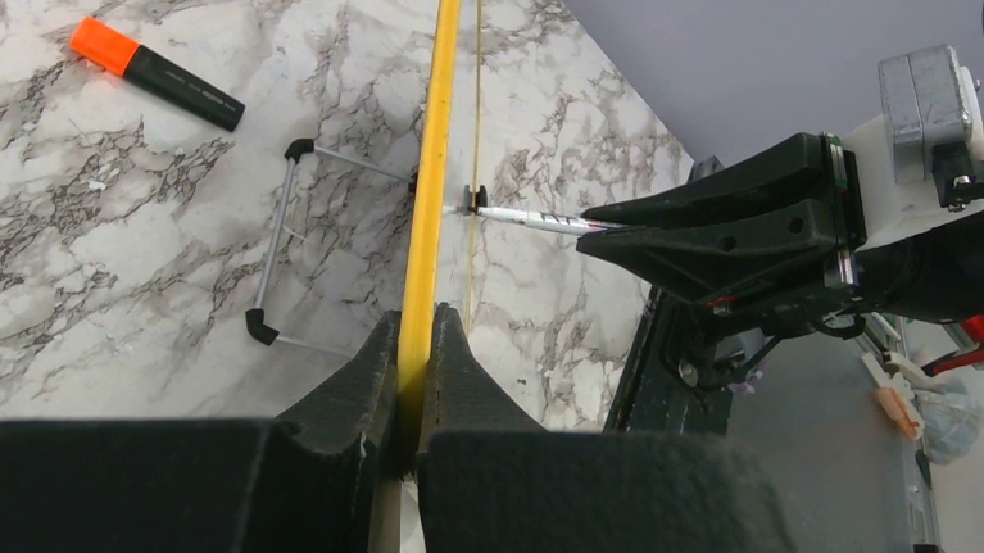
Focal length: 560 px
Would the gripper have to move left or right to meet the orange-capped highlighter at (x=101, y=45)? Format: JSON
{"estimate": "left"}
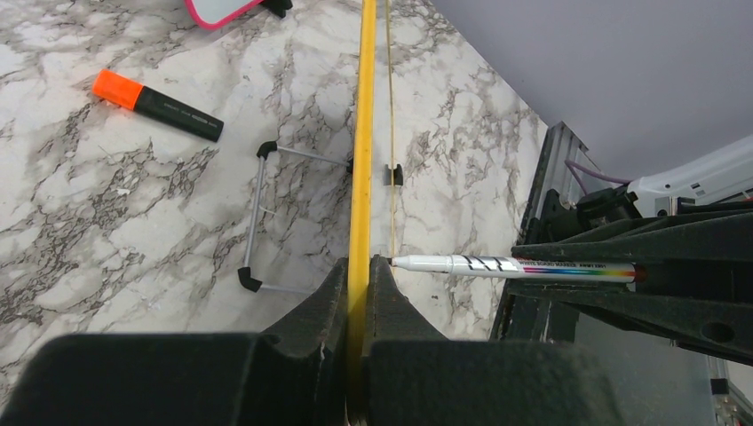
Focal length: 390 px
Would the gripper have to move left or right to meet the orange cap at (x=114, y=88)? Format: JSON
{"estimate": "left"}
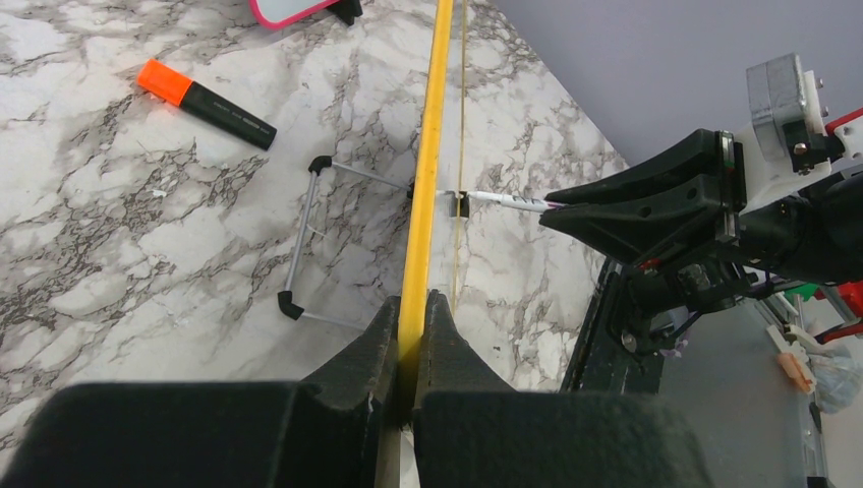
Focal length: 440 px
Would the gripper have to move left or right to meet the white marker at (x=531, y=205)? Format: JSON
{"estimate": "right"}
